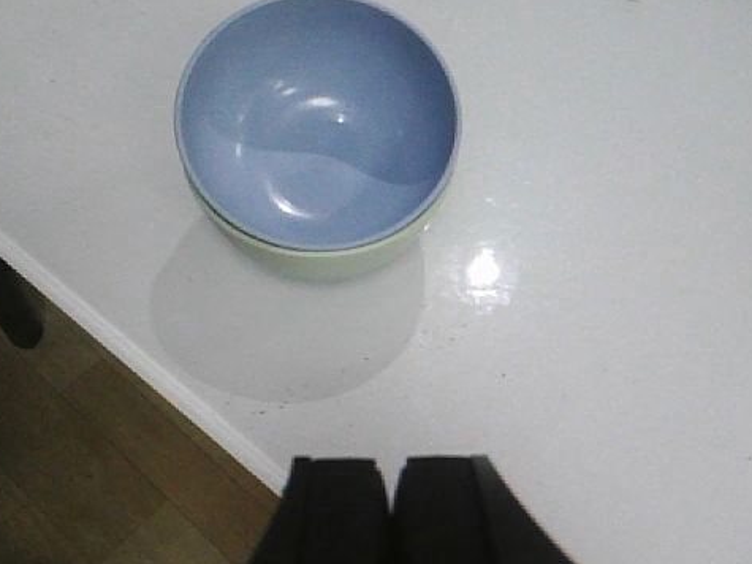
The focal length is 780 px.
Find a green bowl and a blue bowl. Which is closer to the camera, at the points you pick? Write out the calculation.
Green bowl: pixel (325, 255), depth ≈ 34.5 cm
Blue bowl: pixel (319, 114), depth ≈ 42.6 cm
Comparison: 34.5 < 42.6
Answer: green bowl
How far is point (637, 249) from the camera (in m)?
0.428
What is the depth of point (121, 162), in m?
0.443
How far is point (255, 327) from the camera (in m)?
0.394
